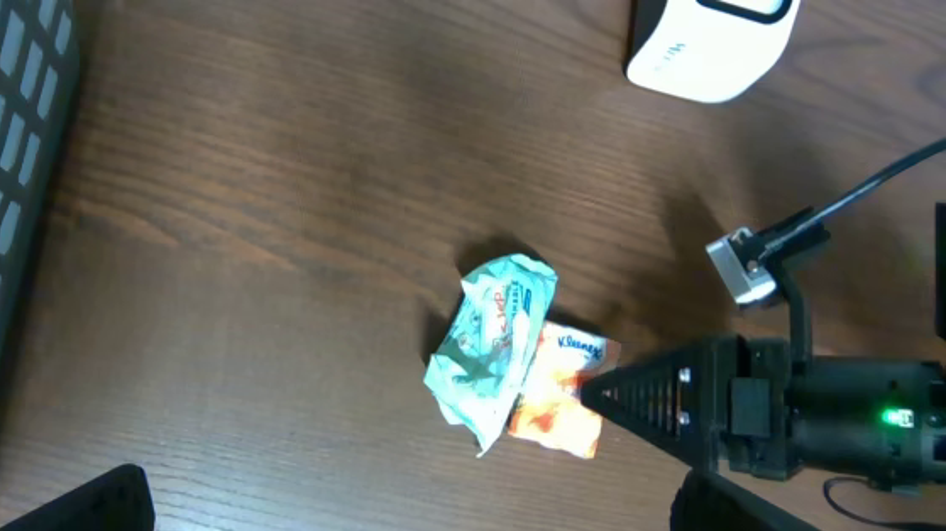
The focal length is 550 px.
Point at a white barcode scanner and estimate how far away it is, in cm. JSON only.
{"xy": [706, 43], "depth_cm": 35.4}
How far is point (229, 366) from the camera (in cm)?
33.1
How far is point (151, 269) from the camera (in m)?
0.330
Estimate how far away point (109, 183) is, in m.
0.332
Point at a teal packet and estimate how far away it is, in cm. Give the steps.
Location: (478, 369)
Opposite edges: (455, 424), (523, 256)
Size in the image = sqrt((523 - 455)^2 + (424 - 256)^2) = 181 px
Physical size ≈ 10.9 cm
Depth = focal length * physical size / size in the image = 550 * 10.9 / 181 = 33.1 cm
